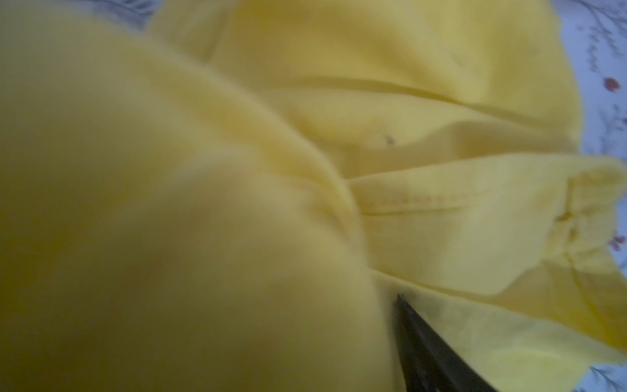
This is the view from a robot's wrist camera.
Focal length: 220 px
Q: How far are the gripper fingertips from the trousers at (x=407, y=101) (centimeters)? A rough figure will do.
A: 9
